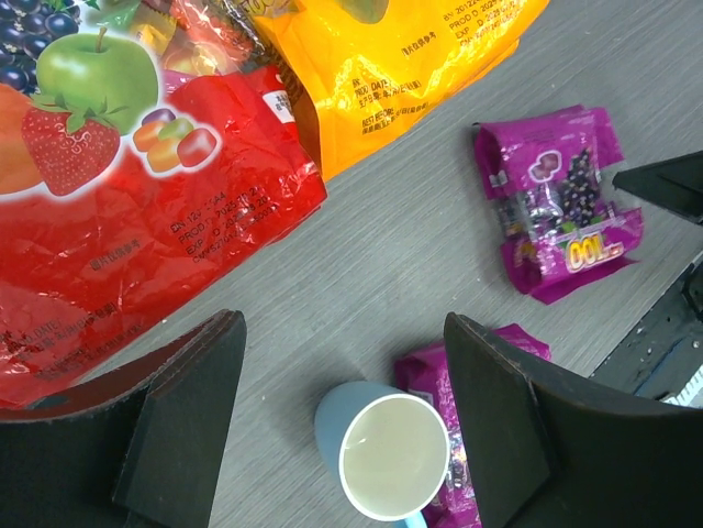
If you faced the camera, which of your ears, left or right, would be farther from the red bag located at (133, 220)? Left.
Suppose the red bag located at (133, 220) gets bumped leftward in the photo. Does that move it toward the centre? No.
